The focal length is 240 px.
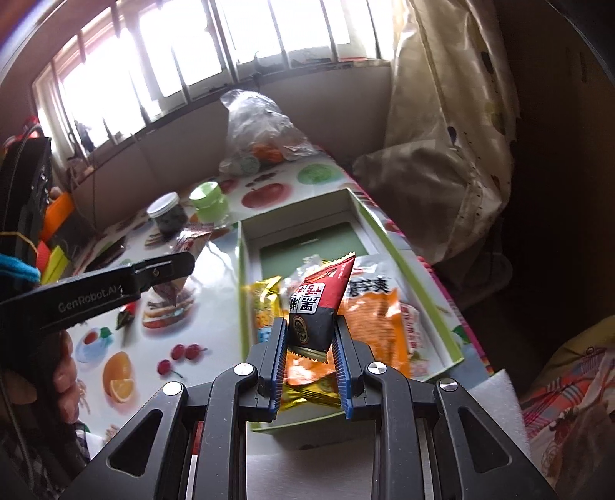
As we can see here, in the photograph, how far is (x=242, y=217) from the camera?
0.38 m

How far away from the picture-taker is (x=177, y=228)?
40.0 centimetres

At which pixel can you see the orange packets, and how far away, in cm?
(379, 319), 16.4 cm

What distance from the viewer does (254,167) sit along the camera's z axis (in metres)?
0.50

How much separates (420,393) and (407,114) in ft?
2.23

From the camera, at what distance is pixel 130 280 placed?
0.304 feet

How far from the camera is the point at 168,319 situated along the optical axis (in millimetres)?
249

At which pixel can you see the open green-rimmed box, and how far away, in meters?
(406,269), 0.189 meters

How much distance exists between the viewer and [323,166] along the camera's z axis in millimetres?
445

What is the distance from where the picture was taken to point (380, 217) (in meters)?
0.30

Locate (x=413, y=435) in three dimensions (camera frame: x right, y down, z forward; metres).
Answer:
(0.028, 0.045, 0.045)

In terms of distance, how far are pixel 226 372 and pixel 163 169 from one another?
68.8 cm

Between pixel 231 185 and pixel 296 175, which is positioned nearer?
pixel 296 175

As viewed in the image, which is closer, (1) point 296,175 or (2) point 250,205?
(2) point 250,205

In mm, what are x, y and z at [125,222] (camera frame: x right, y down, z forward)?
(-537, -115, 542)

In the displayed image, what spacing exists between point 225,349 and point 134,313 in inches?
6.95

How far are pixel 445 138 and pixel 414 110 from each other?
0.13m

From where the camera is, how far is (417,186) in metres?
0.50

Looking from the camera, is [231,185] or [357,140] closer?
[231,185]
